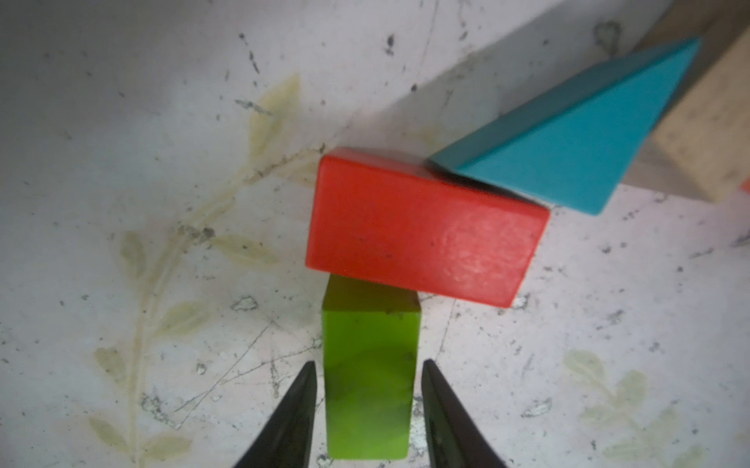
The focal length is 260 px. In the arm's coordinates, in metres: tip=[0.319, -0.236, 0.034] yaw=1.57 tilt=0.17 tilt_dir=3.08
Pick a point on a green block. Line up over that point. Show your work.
Green block: pixel (371, 312)
Where the gripper would land: (370, 377)
Gap right in the image ≈ 0.001 m
Gap up in the image ≈ 0.032 m
Image right, in the arm's axes = (cos(yaw), sin(yaw)) = (cos(1.57), sin(1.57)) = (0.001, 1.000)
Image up, in the arm's axes = (-sin(yaw), cos(yaw)) = (-1.000, 0.001)
Move = gap right × image right + gap up × image up = 0.001 × (0.001, 1.000) + 0.032 × (-1.000, 0.001) = (-0.032, 0.001) m
Target = tip + move = (0.319, -0.236) + (-0.032, 0.001) = (0.287, -0.235) m
Distance to move = √((-0.032)² + 0.001²) = 0.032 m
Lined up already (within 0.02 m)? 0.032 ≥ 0.02, so no
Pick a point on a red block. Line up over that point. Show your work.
Red block: pixel (404, 229)
Where the gripper would land: (370, 377)
Gap right in the image ≈ 0.009 m
Gap up in the image ≈ 0.056 m
Image right, in the arm's axes = (cos(yaw), sin(yaw)) = (cos(1.57), sin(1.57)) = (0.001, 1.000)
Image up, in the arm's axes = (-sin(yaw), cos(yaw)) = (-1.000, 0.001)
Move = gap right × image right + gap up × image up = 0.009 × (0.001, 1.000) + 0.056 × (-1.000, 0.001) = (-0.056, 0.009) m
Target = tip + move = (0.319, -0.236) + (-0.056, 0.009) = (0.263, -0.227) m
Distance to move = √((-0.056)² + 0.009²) = 0.057 m
Lined up already (within 0.02 m)? 0.057 ≥ 0.02, so no
